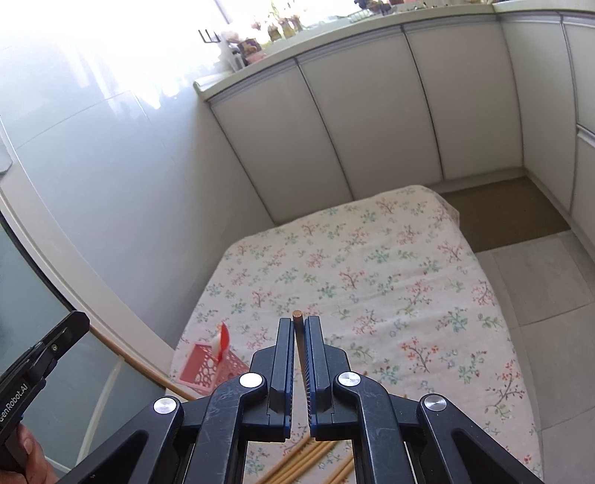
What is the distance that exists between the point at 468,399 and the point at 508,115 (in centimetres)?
104.8

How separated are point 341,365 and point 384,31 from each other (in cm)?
101.9

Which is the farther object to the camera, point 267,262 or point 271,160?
point 271,160

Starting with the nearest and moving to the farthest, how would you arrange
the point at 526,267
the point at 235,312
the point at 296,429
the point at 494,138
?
the point at 296,429, the point at 235,312, the point at 526,267, the point at 494,138

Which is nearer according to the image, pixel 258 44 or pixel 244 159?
pixel 244 159

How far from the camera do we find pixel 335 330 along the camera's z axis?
0.440m

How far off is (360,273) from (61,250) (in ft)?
1.768

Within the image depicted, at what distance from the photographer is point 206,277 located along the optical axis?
0.834 m

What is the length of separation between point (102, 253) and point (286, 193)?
2.683 feet

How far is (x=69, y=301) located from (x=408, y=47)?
1.133 meters

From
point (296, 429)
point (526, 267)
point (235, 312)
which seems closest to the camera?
point (296, 429)

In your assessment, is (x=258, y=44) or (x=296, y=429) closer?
(x=296, y=429)

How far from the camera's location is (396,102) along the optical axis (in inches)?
33.31

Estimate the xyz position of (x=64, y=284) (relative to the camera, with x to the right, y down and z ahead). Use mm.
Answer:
(-377, 54, 325)

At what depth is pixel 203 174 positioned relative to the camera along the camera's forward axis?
902mm

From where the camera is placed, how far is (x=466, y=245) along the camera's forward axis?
45.1 cm

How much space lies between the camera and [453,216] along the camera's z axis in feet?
1.878

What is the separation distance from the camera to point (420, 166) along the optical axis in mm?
990

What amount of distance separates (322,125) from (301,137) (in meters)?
0.097

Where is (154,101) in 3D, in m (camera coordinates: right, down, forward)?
(-0.461, -0.477, 0.704)

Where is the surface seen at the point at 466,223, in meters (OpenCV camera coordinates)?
(0.627, -0.101, 0.899)

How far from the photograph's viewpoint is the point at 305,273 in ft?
1.914

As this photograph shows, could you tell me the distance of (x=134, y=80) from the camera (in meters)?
0.623
